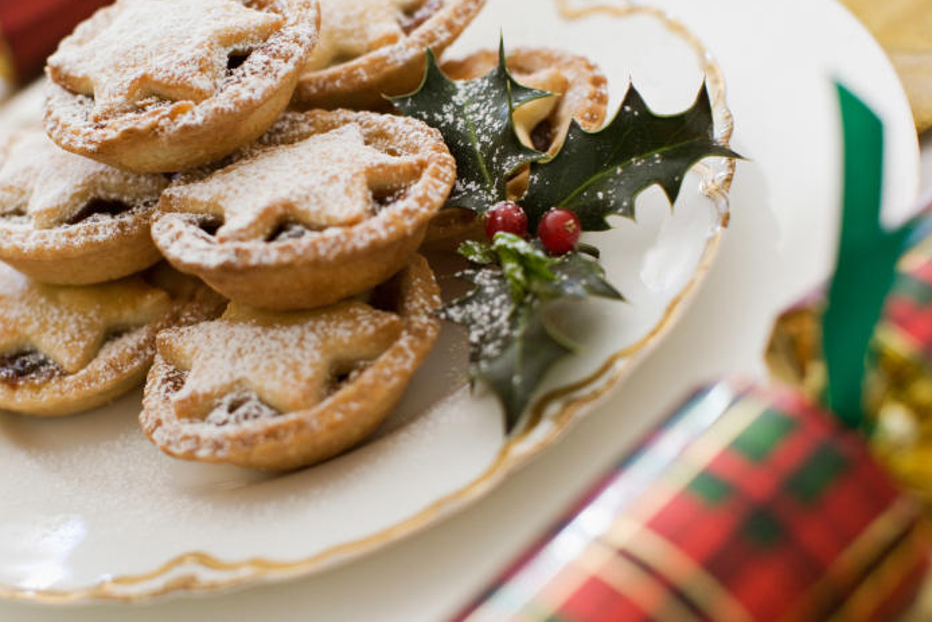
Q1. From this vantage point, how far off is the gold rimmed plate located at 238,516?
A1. 339mm

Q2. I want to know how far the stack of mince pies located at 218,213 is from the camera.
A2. 355mm

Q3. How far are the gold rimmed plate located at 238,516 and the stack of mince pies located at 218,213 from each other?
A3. 70mm

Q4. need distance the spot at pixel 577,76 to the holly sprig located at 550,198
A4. 54mm

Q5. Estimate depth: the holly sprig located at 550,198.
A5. 358mm

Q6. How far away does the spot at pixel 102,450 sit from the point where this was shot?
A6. 379mm

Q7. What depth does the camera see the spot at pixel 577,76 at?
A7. 399mm

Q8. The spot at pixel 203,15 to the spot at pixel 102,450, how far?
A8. 110mm

